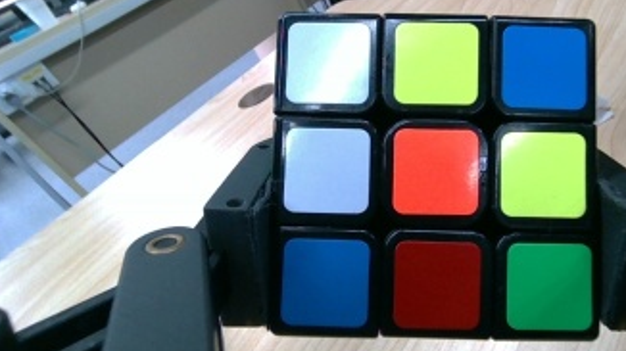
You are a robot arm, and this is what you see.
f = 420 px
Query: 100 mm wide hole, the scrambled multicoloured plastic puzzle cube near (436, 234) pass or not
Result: Yes.
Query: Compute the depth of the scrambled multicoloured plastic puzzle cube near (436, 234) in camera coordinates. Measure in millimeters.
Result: 80 mm.
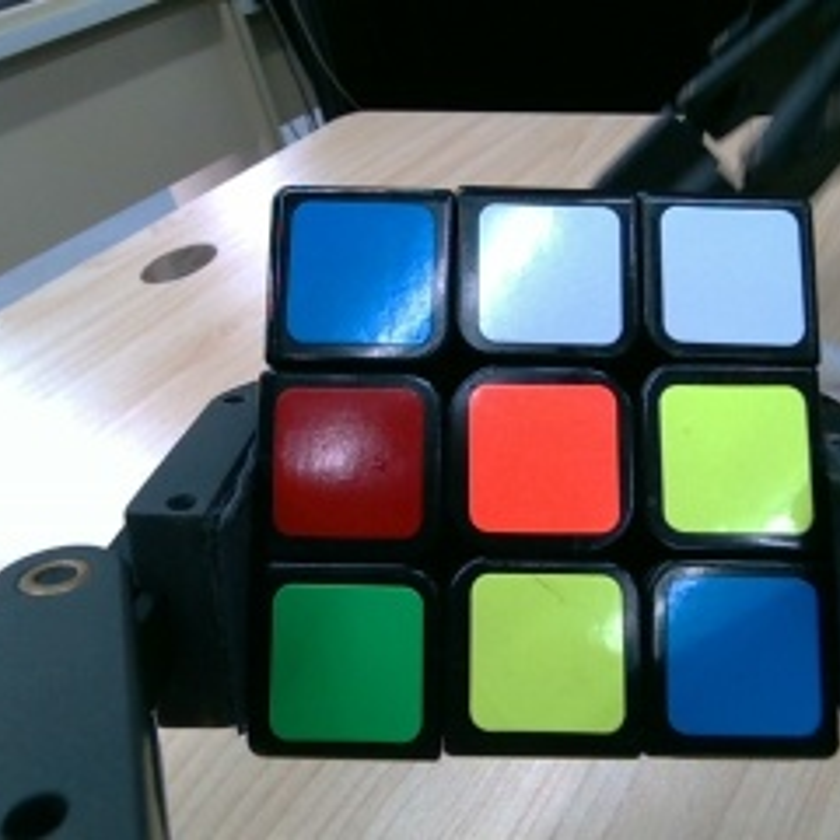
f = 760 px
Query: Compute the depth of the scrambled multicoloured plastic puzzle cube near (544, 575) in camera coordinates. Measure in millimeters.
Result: 80 mm.
